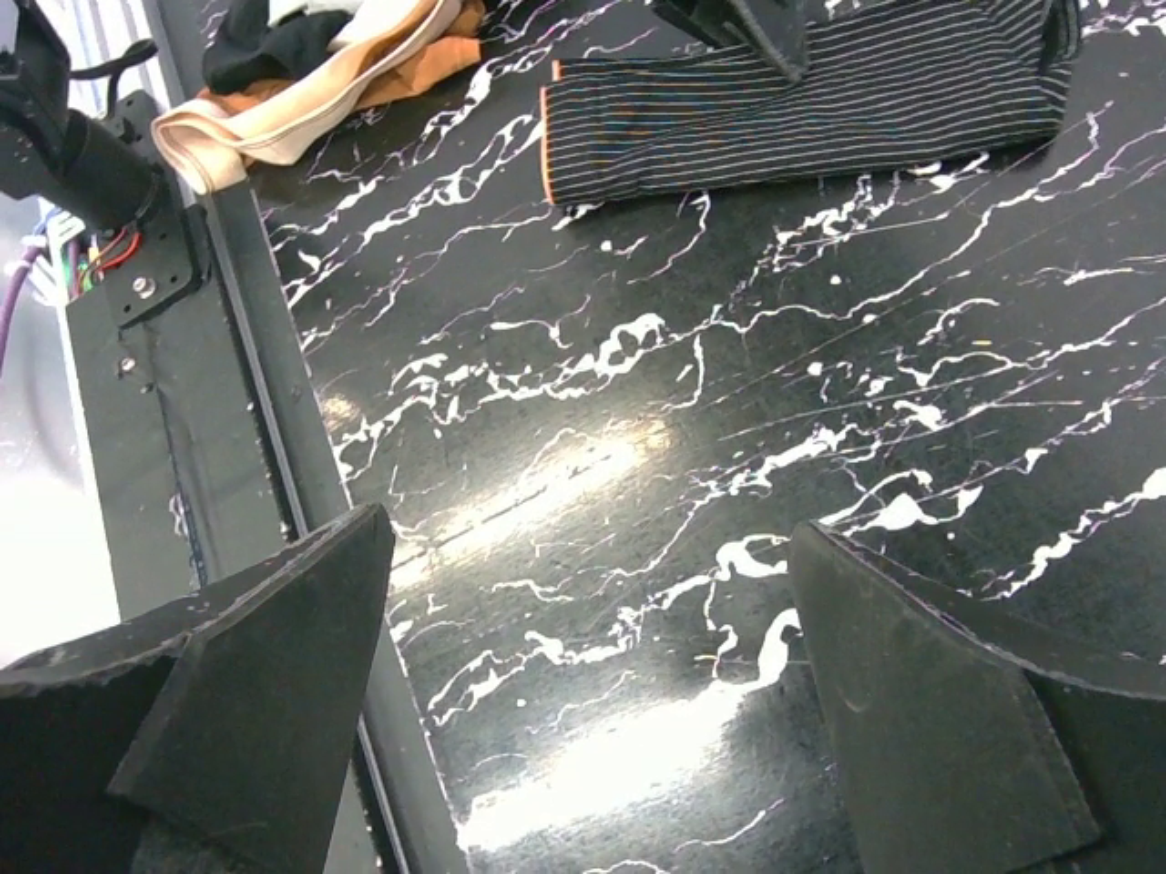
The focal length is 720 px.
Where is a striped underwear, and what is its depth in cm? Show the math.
Position in the image: (913, 81)
Edge pixels: (544, 123), (1068, 65)
Size in the image = √((1068 − 544)² + (123 − 65)²) = 527 px
True size ≈ 26.3 cm
Depth = focal length × true size / size in the image = 720 × 26.3 / 527 = 35.9 cm
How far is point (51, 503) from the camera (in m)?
0.466
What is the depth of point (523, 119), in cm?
44.4
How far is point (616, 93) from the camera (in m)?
0.384
